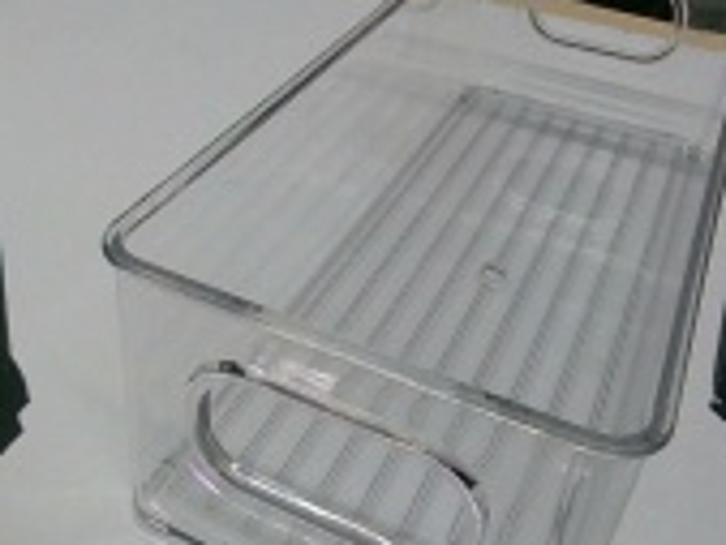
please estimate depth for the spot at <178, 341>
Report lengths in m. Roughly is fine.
Looks like 0.17 m.
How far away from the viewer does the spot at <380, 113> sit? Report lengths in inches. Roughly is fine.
I'd say 11 in.
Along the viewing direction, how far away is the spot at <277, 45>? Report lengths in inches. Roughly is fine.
The depth is 16 in.
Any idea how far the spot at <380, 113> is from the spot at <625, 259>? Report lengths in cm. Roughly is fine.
Approximately 9 cm.
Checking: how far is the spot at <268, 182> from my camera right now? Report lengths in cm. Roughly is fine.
22 cm or so.
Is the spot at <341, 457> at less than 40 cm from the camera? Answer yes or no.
Yes
